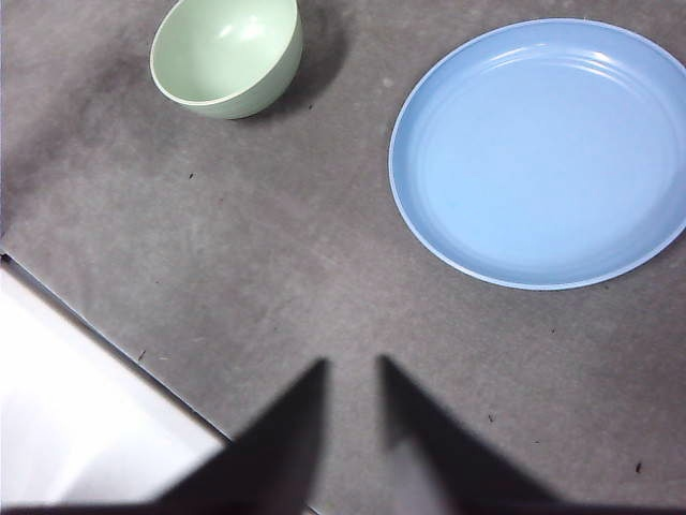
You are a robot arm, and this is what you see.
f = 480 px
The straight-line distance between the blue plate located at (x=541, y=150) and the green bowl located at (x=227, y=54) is 11.5 in.
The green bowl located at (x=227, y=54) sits 17.7 in from the camera.
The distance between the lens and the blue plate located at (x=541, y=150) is 13.5 in.
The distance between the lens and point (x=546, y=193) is 13.1 in.
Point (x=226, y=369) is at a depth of 14.2 in.
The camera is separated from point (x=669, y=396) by 10.8 in.
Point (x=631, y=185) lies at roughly 12.4 in from the camera.
